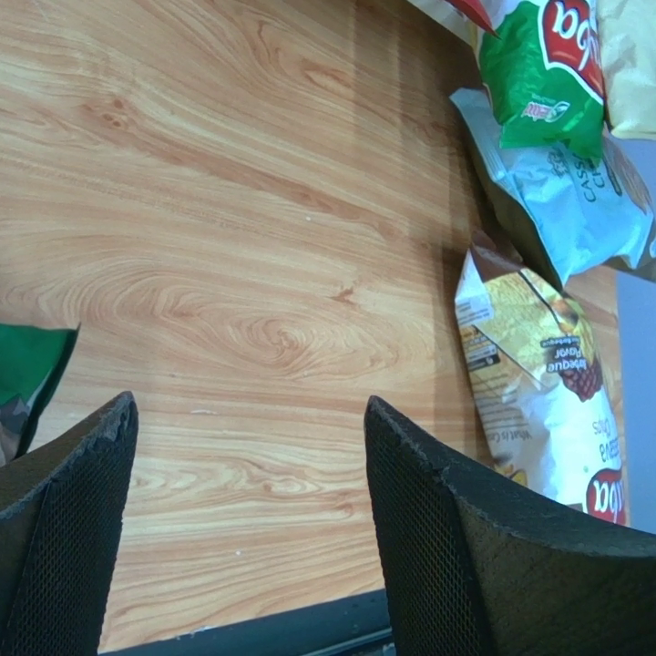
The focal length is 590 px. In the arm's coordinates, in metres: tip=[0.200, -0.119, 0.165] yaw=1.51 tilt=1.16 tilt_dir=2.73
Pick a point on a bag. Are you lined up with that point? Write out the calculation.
Bag: at (525, 331)
Spot straight below the gripper: (33, 416)
Error right in the image ≈ 0.331 m
Error up in the image ≈ 0.068 m
Image right, in the arm's axes = (cos(yaw), sin(yaw)) = (cos(1.51), sin(1.51)) = (0.061, 0.998)
Image up, in the arm's axes = (-sin(yaw), cos(yaw)) = (-0.998, 0.061)
Move = error right * image right + error up * image up = 0.331 * (0.061, 0.998) + 0.068 * (-0.998, 0.061) = (-0.048, 0.334) m
Target = tip + move = (0.200, -0.119) + (-0.048, 0.334) = (0.152, 0.215) m
Distance to move = sqrt((-0.048)^2 + 0.334^2) = 0.337 m
Lined up (within 0.02 m)? 0.337 >= 0.02, so no
